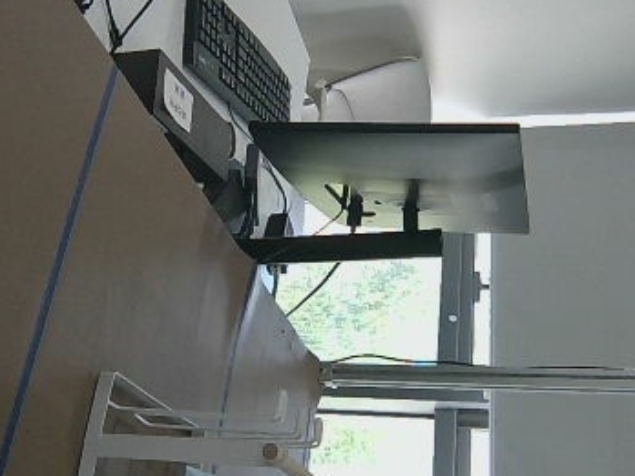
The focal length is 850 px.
> What's the camera depth reading for the point at (269, 405)? Tell me briefly.
Depth: 117.2 cm.
> What's the range from the camera to the point at (422, 236)? Tell me briefly.
Estimated at 119.9 cm.
> Any idea how far the point at (130, 26) is from the point at (154, 199)? Tell me briefly.
Just about 26.5 cm.
